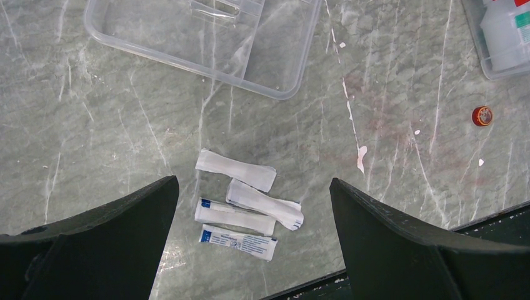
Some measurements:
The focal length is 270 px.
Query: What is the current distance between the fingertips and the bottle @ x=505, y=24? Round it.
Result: 0.38 meters
